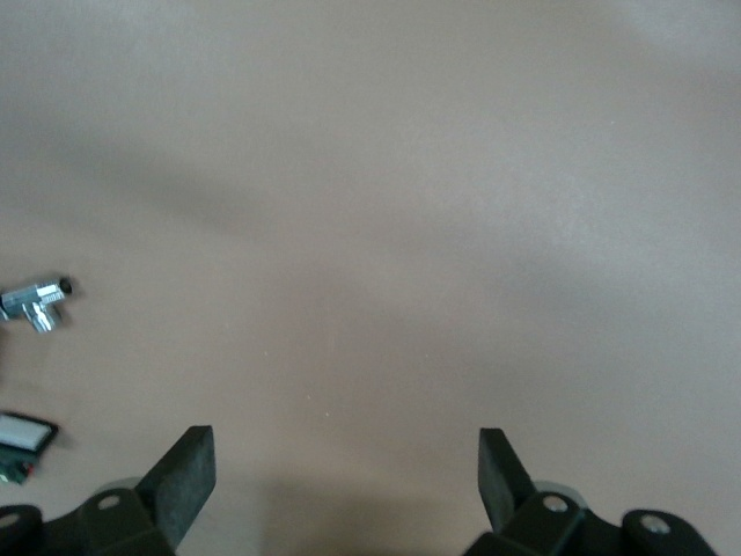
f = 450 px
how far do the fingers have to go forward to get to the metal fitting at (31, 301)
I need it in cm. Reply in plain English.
The gripper's remaining advance to be level with the metal fitting at (31, 301) is 18.4 centimeters.

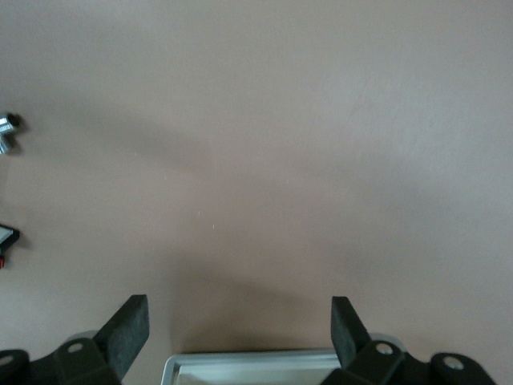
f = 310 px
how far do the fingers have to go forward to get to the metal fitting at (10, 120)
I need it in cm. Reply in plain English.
The gripper's remaining advance to be level with the metal fitting at (10, 120) is 17.1 centimeters.

